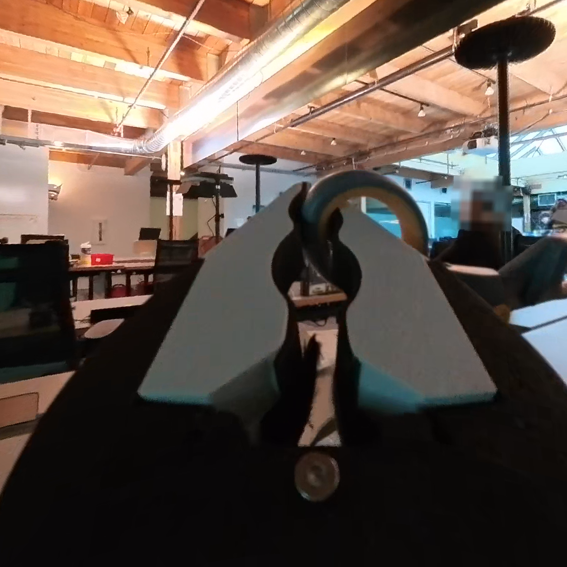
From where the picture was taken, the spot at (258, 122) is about 4.4 metres away.
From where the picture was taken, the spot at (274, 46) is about 2.8 metres away.
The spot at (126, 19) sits 3.5 metres from the camera.
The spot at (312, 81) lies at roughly 3.6 metres from the camera.
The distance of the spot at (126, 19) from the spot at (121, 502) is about 4.7 metres.
